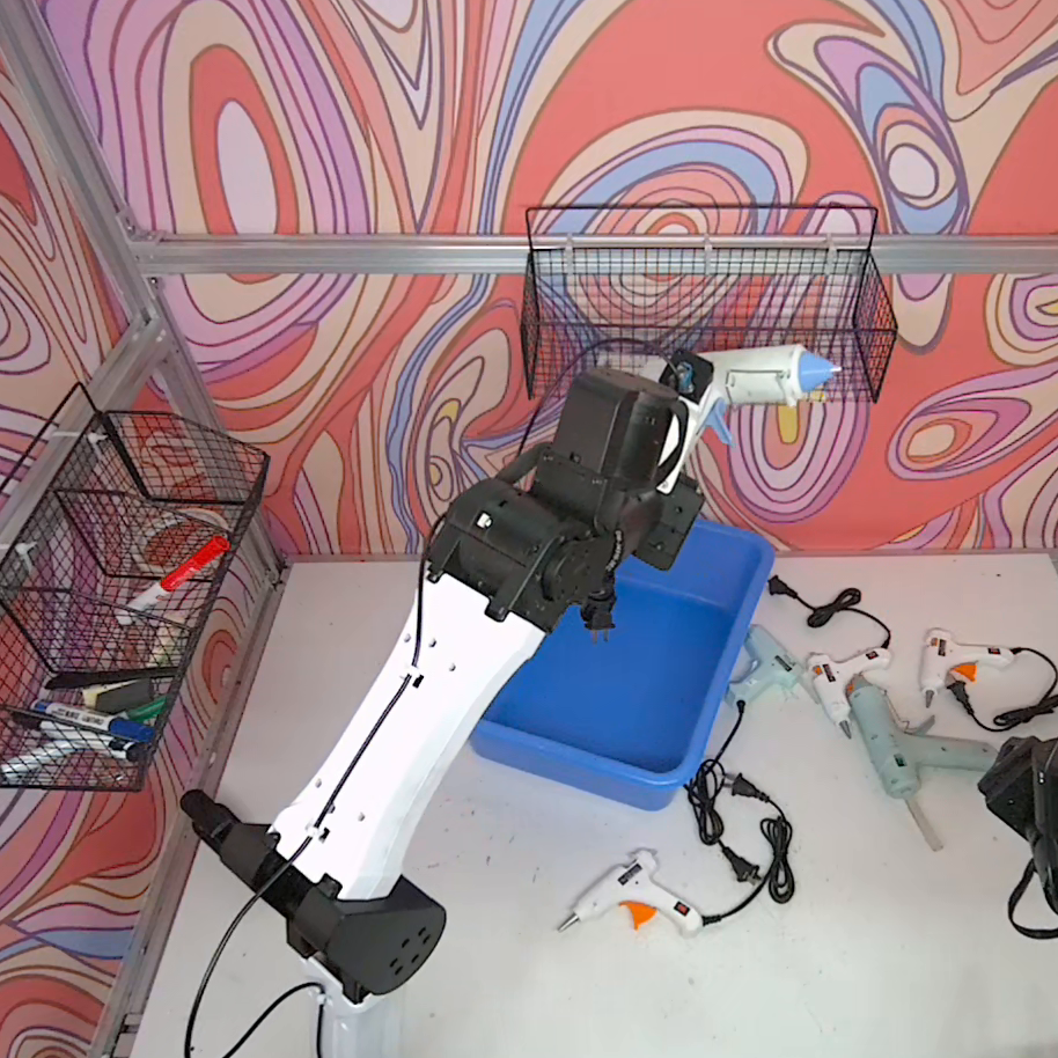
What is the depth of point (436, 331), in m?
1.010
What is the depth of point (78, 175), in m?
0.823
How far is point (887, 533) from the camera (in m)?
1.243
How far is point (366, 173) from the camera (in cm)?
87.2
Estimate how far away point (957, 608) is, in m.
1.190
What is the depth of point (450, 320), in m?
0.997
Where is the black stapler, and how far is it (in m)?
(205, 816), 0.926 m
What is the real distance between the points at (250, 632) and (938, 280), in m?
1.002
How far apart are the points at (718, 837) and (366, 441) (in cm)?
67.8
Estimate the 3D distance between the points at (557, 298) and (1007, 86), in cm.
49.7
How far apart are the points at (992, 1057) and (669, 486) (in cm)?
63.9
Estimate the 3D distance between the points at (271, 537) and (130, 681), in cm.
51.4
